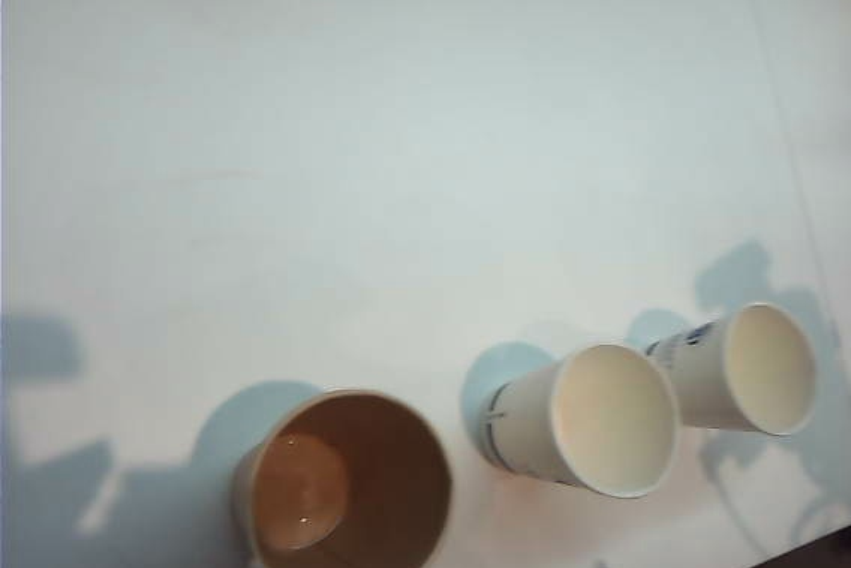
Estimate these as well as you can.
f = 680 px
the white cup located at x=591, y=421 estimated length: 9.3 centimeters.
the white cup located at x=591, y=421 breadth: 6.5 centimeters.
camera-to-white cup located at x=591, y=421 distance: 32.2 centimeters.
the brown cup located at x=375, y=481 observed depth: 30.7 centimeters.
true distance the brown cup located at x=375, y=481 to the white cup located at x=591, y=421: 10.4 centimeters.
